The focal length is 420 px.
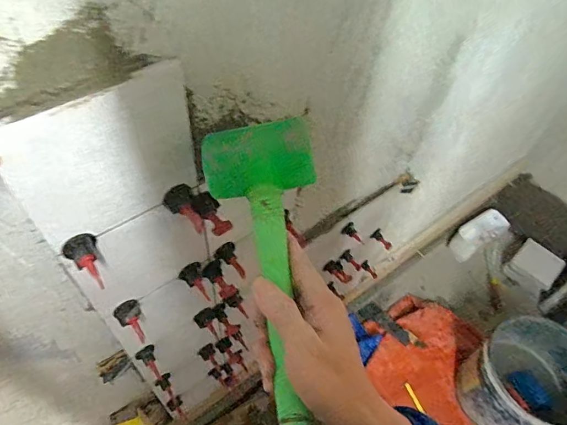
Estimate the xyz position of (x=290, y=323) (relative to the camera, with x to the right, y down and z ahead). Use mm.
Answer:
(5, 86, 322)

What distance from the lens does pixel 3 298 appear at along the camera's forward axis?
15.76 inches

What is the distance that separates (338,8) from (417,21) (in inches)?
6.01

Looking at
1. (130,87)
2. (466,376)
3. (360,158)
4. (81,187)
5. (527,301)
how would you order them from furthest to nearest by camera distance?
(527,301), (466,376), (360,158), (81,187), (130,87)

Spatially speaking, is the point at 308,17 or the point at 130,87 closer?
the point at 130,87

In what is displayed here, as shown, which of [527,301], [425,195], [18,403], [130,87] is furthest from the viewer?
[527,301]

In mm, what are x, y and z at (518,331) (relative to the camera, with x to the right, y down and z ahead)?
(753, 381, 1360)

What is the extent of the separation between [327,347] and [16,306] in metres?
0.323

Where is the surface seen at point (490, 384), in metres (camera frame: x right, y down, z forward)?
(0.603, 0.502, 1.232)

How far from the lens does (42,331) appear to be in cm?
47.7

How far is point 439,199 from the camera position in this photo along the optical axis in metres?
1.278

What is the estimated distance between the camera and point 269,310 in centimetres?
32.8

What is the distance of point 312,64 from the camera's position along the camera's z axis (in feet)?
1.514

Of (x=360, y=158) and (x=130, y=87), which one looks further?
(x=360, y=158)

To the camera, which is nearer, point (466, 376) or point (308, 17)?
point (308, 17)

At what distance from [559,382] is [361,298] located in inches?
26.49

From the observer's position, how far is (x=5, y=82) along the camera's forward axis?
10.67 inches

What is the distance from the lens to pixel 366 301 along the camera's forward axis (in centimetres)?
163.7

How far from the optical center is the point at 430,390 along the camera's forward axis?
145.6cm

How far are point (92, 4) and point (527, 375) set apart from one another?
158.8cm

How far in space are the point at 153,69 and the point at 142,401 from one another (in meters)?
0.679

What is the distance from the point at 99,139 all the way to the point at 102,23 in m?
0.083

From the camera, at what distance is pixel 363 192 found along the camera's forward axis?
0.810 meters
